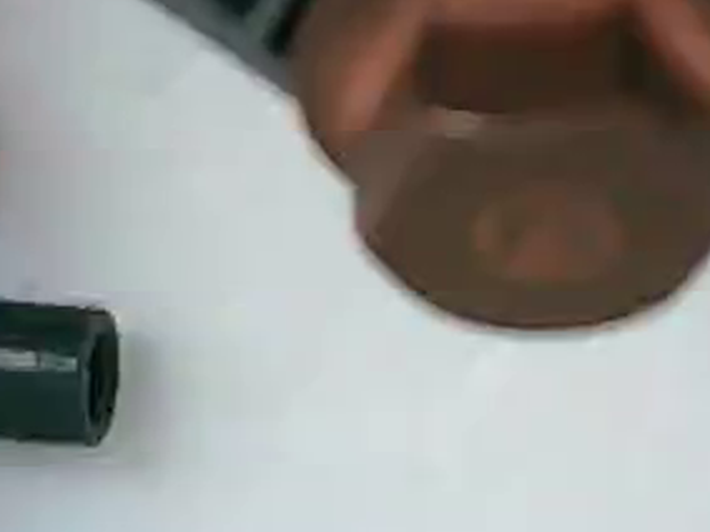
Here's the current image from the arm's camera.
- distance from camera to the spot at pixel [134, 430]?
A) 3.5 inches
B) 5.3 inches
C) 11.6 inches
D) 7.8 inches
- C)
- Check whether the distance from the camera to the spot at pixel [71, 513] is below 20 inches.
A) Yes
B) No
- A)
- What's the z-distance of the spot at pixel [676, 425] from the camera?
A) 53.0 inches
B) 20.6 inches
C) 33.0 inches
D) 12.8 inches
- D)
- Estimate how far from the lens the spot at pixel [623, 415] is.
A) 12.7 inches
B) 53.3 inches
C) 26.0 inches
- A)
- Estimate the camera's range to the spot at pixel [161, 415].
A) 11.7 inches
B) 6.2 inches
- A)
